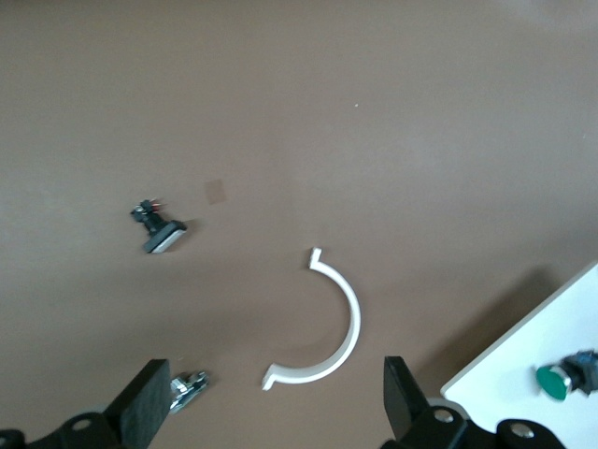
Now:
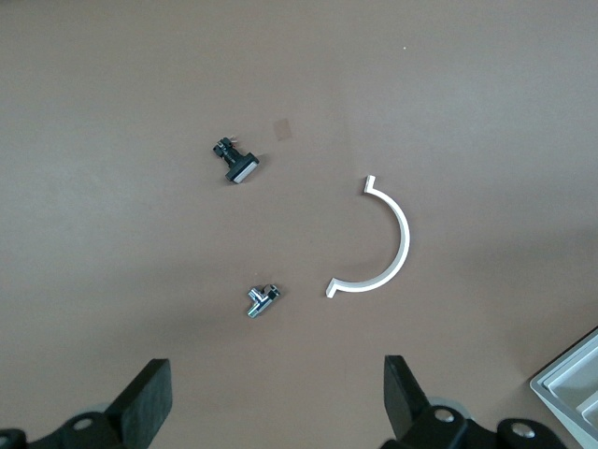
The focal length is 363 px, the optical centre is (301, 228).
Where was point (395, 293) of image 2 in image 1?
[344, 381]
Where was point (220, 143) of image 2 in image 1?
[139, 207]
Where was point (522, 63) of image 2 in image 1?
[483, 127]
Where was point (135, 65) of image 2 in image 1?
[40, 110]
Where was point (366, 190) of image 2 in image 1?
[311, 264]
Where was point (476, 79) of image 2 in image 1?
[434, 143]
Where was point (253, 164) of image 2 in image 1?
[178, 232]
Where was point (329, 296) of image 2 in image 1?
[265, 388]
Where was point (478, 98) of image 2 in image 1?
[437, 164]
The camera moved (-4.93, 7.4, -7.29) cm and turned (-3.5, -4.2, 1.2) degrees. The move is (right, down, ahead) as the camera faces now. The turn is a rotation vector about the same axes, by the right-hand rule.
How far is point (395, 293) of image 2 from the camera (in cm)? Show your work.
Same point in image 1: (344, 381)
Lens distortion: small
With the camera's turn undone = (344, 381) rotated by (3.5, 4.2, -1.2) degrees = (373, 356)
Shift in y = 356 − 293 = 63 px
Pixels from centre = 356 − 228 = 128 px
Depth = (focal length × move down − pixels from centre × move ahead) / shift = (363 × 7.4 − 128 × (-7.29)) / 63 = (2686.2 − (-933.12)) / 63 = 3619.32 / 63 = 57.4 cm
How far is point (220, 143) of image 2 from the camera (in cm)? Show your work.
Same point in image 1: (139, 207)
Lens distortion: small
With the camera's turn undone = (139, 207) rotated by (3.5, 4.2, -1.2) degrees = (169, 189)
Shift in x = 169 − 220 = -51 px
Pixels from centre = 169 − 301 = -132 px
Depth = (focal length × move right − pixels from centre × move ahead) / shift = (363 × (-4.93) − (-132) × (-7.29)) / (-51) = (-1789.59 − 962.28) / (-51) = -2751.87 / (-51) = 54.0 cm
